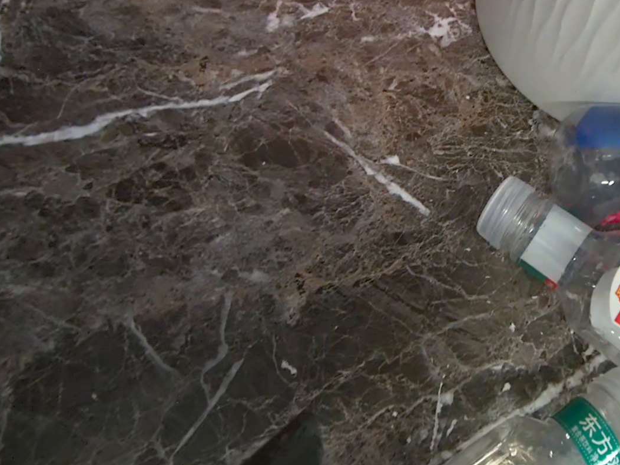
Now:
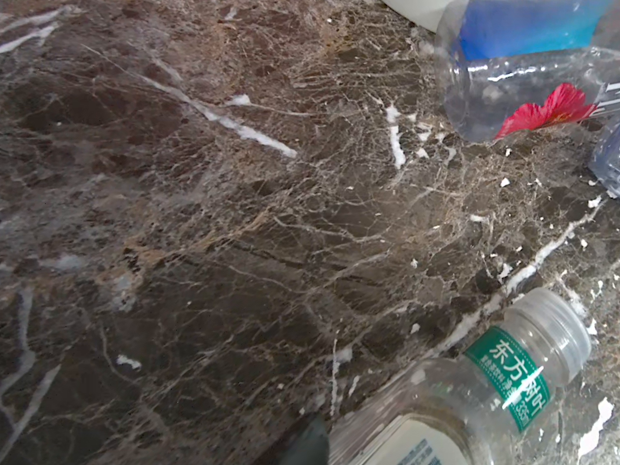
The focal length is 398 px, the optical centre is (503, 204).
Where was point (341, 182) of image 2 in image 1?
[461, 243]
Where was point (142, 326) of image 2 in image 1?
[301, 340]
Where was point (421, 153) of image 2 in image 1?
hidden
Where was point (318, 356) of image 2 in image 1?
[426, 395]
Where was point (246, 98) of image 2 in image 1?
[396, 159]
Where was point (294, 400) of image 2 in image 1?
[404, 429]
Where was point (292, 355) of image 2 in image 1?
[406, 389]
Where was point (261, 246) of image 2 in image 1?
[393, 289]
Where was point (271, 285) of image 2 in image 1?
[397, 324]
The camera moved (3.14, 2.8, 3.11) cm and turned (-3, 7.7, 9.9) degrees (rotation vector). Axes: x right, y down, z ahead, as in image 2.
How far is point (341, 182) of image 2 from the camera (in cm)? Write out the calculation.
Match in image 1: (461, 243)
Lens distortion: small
With the camera's turn undone = (461, 243) rotated by (3, -7.7, -9.9) degrees = (412, 234)
Parallax in x = 412 - 341 = 71 px
Pixels from centre = 412 - 503 = -91 px
Depth = (focal length × move right - pixels from centre × move ahead) / parallax = (398 × 3.14 - (-91) × 3.11) / 71 = (1249.72 - (-283.01)) / 71 = 1532.73 / 71 = 21.6 cm
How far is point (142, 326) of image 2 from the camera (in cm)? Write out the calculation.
Match in image 1: (301, 340)
Lens distortion: small, but non-square pixels can throw off triangulation
Estimated depth ≈ 17.1 cm
